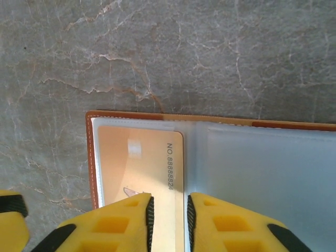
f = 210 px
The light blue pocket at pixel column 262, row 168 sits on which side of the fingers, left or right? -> My answer: right.
